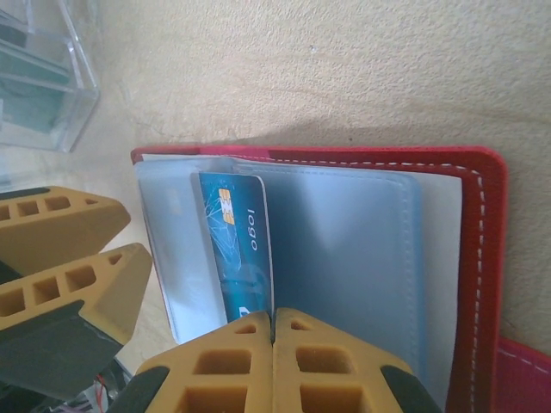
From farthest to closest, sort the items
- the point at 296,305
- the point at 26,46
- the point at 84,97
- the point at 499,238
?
the point at 84,97, the point at 26,46, the point at 296,305, the point at 499,238

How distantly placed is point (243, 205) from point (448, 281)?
55mm

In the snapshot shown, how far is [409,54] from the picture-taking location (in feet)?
0.226

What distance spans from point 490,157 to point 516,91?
0.012 m

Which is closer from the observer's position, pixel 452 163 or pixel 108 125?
pixel 452 163

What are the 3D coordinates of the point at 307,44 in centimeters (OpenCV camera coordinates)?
(0.9, -4.0, 8.5)

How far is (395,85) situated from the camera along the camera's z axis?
2.86 inches

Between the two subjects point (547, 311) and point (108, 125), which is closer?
point (547, 311)

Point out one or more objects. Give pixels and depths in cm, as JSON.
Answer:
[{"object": "card holder", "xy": [472, 258], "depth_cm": 6.7}, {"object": "blue credit card", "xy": [244, 249], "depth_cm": 10.2}]

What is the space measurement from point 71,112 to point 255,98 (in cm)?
17.4

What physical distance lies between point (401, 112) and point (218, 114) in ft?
0.218

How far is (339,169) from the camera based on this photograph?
0.080 meters

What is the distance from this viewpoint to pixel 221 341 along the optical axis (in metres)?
0.073

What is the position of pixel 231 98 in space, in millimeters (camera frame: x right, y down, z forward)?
(-14, -35, 112)

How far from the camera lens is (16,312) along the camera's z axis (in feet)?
0.407

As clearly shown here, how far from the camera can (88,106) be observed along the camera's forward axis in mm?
204

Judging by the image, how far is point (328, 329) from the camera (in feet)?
0.258

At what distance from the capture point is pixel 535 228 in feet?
0.204
